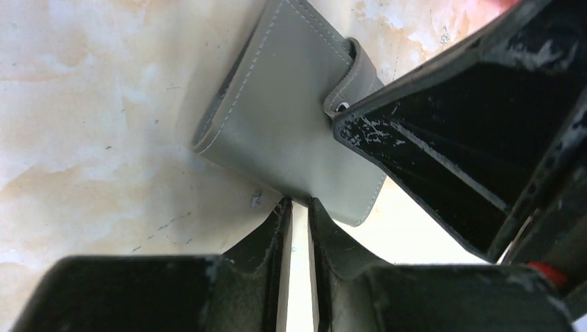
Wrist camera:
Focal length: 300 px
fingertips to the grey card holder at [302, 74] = 62 millimeters
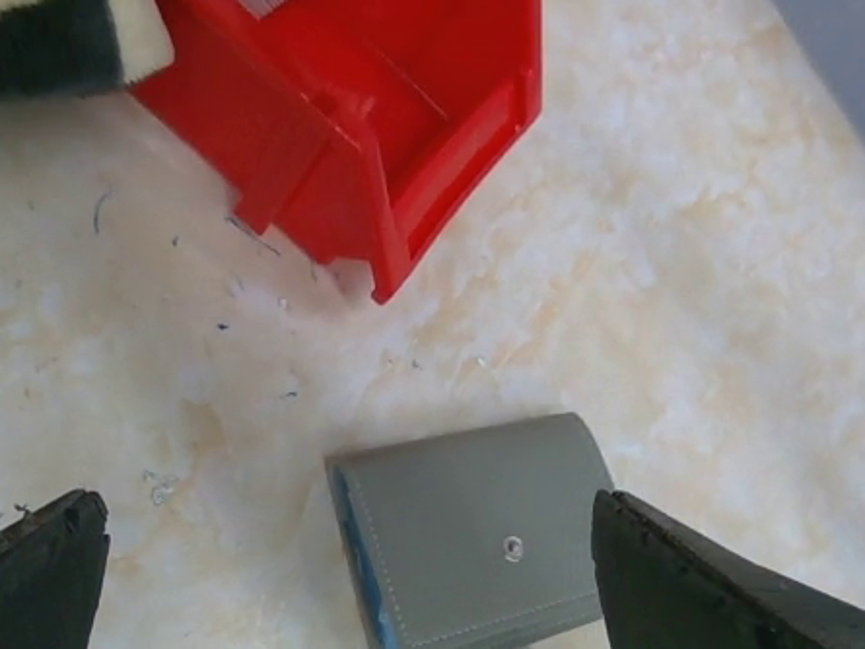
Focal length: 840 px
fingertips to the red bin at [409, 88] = 262 millimeters
